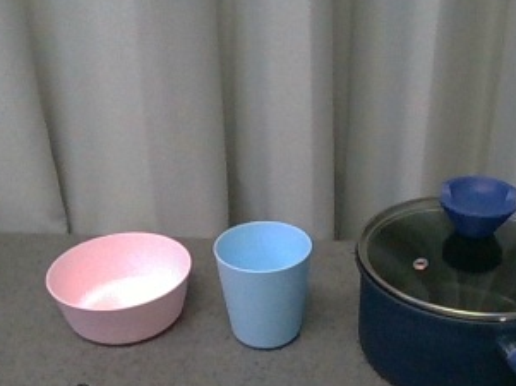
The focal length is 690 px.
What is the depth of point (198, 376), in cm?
53.4
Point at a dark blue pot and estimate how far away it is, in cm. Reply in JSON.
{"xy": [460, 328], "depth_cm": 45.5}
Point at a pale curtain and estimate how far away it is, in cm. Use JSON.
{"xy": [273, 2], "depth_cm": 60.9}
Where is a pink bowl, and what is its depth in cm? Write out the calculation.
Pixel: (119, 287)
Edge pixels: (47, 289), (186, 289)
Span in pixels = 186 - 47 = 139 px
Real span ≈ 11.4 cm
Distance from the camera = focal length × real span / span in pixels = 690 × 11.4 / 139 = 56.6 cm
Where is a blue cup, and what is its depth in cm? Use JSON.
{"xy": [266, 280], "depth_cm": 51.5}
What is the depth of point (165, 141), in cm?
65.5
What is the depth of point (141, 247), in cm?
62.9
